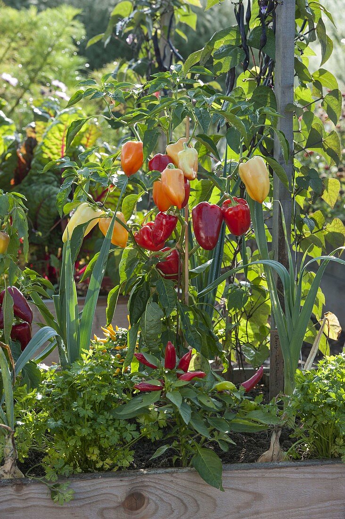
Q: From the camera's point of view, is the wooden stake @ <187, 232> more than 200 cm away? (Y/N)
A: N
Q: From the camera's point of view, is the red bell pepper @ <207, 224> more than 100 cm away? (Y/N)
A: Y
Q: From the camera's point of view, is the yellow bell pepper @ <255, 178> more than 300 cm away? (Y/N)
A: N
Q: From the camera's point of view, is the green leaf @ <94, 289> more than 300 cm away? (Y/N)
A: N
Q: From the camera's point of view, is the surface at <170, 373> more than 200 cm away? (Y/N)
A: N
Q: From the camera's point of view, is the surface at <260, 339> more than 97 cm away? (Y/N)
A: Y
